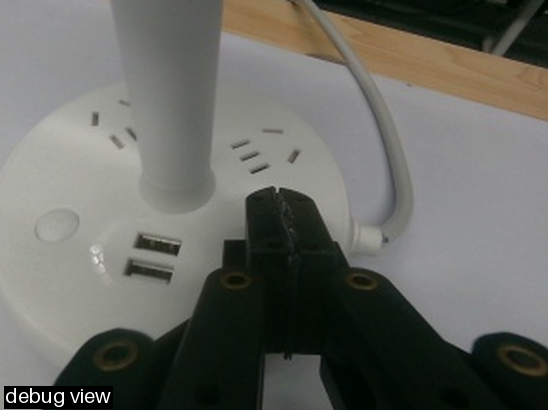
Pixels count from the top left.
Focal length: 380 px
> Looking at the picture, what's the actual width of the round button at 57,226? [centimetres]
1.2 centimetres
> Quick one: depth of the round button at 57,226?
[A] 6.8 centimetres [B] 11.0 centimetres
B
